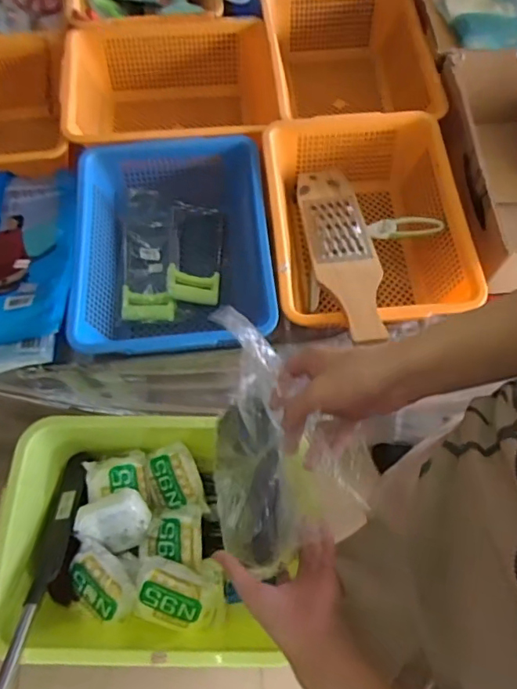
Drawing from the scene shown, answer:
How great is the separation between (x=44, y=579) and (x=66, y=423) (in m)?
0.258

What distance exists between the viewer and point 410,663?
18.40 inches

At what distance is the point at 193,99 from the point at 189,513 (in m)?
0.815

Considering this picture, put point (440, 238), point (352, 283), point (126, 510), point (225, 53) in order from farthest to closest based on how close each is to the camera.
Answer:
point (225, 53) > point (126, 510) > point (440, 238) > point (352, 283)

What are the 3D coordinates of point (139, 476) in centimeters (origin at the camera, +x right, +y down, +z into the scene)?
(-22.7, 25.2, 98.5)

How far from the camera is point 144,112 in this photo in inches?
41.07

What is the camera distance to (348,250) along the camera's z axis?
767mm

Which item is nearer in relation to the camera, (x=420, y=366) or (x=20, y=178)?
(x=420, y=366)

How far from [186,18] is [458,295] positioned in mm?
706

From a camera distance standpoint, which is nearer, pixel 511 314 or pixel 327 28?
pixel 511 314

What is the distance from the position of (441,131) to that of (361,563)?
68.7cm

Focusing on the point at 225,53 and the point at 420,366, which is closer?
the point at 420,366

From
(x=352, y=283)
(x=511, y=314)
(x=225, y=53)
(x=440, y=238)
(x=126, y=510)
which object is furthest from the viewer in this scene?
(x=225, y=53)

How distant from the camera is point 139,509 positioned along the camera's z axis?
0.904 metres

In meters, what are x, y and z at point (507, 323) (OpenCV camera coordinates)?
(0.197, -0.016, 0.406)

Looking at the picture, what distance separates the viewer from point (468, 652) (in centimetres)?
31.9

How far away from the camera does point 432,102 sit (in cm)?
89.5

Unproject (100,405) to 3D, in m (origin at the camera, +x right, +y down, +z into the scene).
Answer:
(-0.288, 0.111, 0.941)

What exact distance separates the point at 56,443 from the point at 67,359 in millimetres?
218

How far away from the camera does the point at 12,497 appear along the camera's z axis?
34.73 inches

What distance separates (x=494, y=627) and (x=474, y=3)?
132.2cm

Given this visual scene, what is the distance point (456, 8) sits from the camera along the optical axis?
1184mm

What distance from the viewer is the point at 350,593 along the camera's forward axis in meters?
0.536
